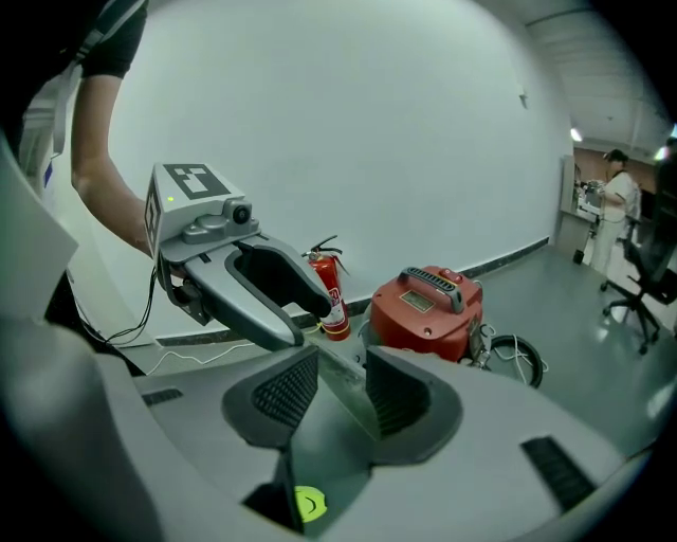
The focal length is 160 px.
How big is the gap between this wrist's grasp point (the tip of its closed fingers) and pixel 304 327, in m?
0.80

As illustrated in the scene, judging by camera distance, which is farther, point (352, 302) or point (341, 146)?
point (352, 302)

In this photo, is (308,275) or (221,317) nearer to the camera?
(221,317)

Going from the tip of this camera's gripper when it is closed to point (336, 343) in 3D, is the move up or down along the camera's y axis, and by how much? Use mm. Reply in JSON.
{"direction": "down", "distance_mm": 305}

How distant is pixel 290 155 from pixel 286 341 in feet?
2.05

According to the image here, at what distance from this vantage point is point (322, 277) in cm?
57.3

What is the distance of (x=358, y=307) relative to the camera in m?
0.83

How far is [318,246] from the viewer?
56.6 cm

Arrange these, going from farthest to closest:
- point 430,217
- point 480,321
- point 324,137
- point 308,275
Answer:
point 430,217 → point 324,137 → point 480,321 → point 308,275

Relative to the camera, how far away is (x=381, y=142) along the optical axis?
50.6 cm

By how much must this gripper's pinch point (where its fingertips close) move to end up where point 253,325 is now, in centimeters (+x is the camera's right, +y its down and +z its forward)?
(-4.2, -2.0, -2.3)

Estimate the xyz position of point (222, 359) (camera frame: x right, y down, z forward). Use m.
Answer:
(-0.626, 0.489, 0.681)

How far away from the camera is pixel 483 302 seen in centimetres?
71.2

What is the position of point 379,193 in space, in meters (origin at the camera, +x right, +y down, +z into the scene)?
(0.166, -0.308, 0.597)

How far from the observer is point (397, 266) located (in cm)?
76.3

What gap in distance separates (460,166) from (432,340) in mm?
830

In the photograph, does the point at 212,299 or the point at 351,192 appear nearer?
the point at 212,299

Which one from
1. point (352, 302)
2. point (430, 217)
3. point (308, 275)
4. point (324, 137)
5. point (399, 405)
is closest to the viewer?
point (399, 405)

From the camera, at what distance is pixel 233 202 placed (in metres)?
0.12

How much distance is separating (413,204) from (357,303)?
21.69 inches

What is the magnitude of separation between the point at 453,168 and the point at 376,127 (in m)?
0.41

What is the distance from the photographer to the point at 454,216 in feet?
2.25

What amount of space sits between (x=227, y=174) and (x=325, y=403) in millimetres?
930

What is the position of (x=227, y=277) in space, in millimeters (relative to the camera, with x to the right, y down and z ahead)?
(-75, 6, 95)

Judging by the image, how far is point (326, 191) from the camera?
56.8 centimetres

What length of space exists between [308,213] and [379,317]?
18.64 inches

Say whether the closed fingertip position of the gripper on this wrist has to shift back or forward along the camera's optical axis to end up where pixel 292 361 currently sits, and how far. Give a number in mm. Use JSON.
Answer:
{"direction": "back", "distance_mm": 22}
